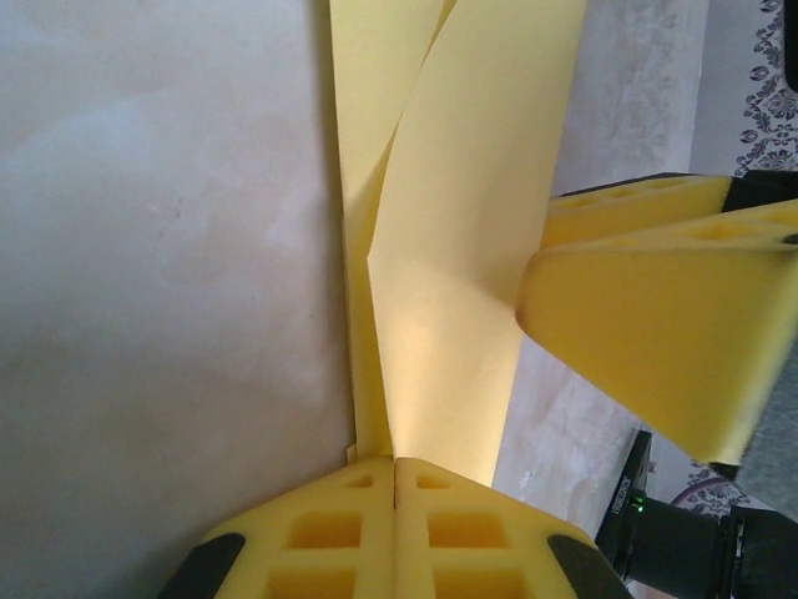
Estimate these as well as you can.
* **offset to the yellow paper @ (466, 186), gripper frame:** 1 cm to the right, then 5 cm up, then 3 cm forward
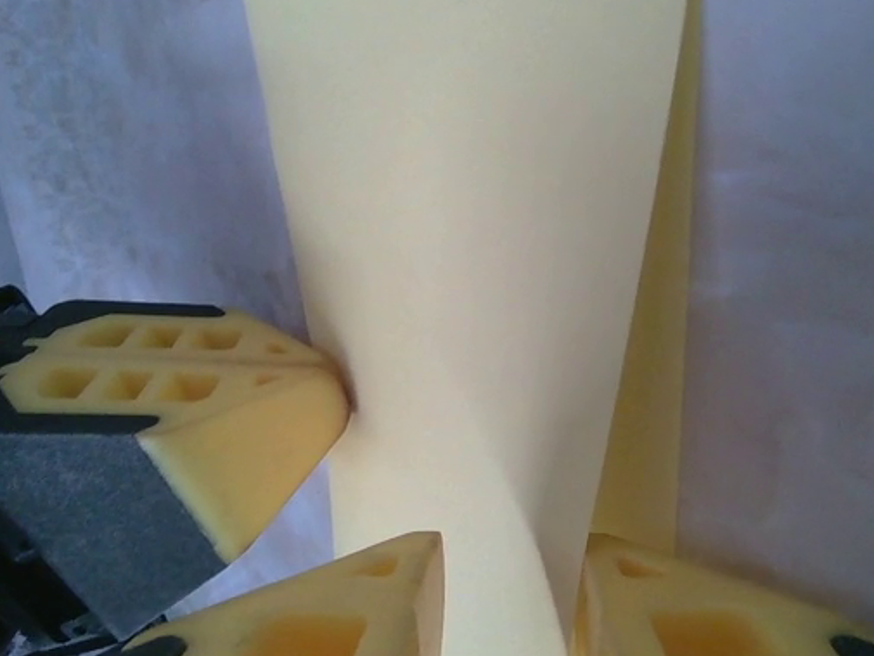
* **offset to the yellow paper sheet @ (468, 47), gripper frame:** 1 cm to the left, then 6 cm up, then 4 cm forward
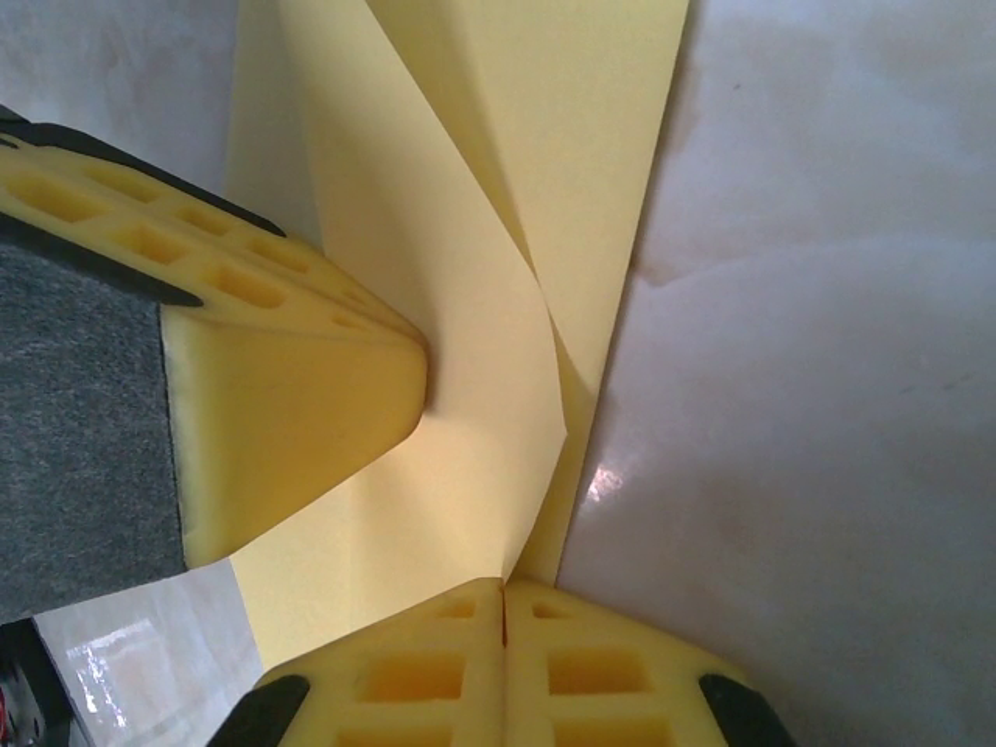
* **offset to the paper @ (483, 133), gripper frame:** 0 cm to the left, then 7 cm up, then 2 cm forward
